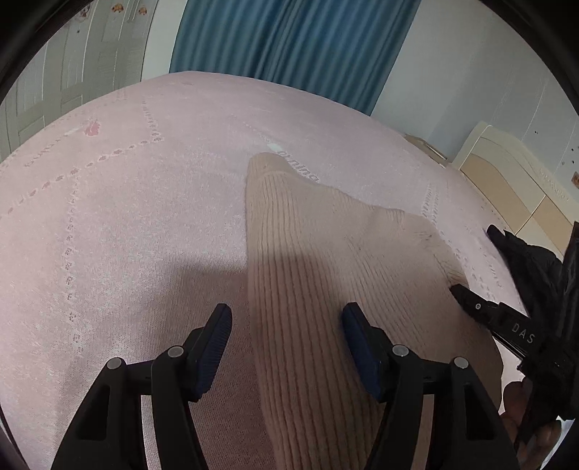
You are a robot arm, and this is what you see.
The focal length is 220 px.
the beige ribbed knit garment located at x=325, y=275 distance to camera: 13.7 centimeters
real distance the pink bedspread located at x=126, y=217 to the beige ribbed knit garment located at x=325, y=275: 18.6 centimeters
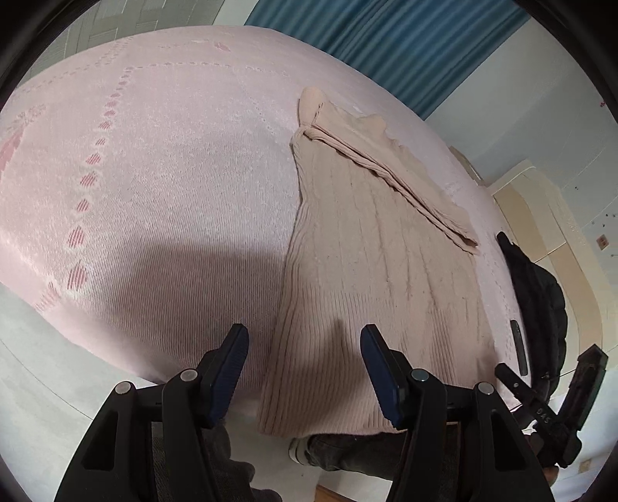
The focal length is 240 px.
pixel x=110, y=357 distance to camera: 8.6 centimeters
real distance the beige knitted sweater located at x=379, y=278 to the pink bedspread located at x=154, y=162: 20.0 centimeters
